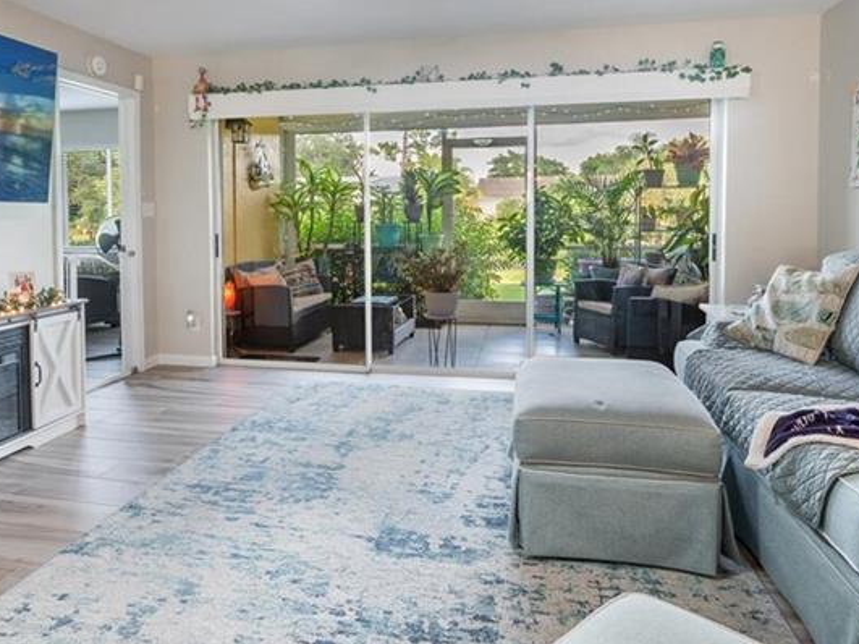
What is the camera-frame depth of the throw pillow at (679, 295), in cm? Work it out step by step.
Opposite edges: (651, 297), (708, 293)
Physical size parallel to the image plane ≈ 40.1 cm
Apparent size = √((708 − 651)² + (297 − 293)²) = 57 px
Focal length ≈ 660 px
Distance = focal length × physical size ÷ apparent size = 660 × 40.1 ÷ 57 = 464.3 cm
